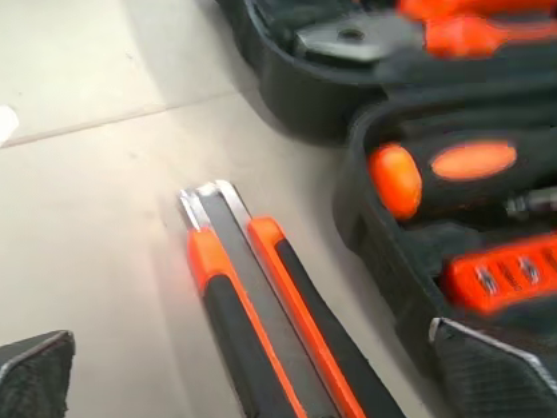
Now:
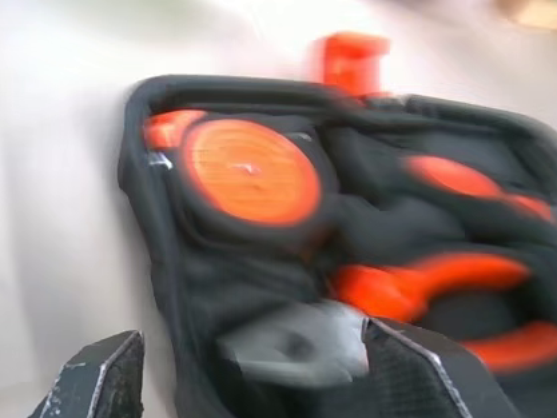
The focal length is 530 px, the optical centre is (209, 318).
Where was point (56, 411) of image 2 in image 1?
on the gripper
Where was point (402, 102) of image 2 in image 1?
out of view
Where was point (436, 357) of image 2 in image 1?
on the gripper
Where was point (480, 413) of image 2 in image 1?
on the gripper
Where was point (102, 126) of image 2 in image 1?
out of view
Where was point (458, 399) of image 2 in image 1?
on the gripper
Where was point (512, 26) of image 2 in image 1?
out of view
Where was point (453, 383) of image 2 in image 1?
on the gripper
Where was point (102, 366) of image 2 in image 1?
on the gripper
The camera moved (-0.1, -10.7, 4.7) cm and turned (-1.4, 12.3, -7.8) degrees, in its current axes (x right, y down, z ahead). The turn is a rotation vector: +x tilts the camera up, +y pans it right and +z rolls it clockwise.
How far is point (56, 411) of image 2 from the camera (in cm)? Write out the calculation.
Match in image 1: it moves with the camera, so can't triangulate
Depth ≈ 6.9 cm
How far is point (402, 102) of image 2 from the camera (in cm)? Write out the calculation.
Match in image 1: out of view, so can't triangulate
Depth ≈ 23.3 cm
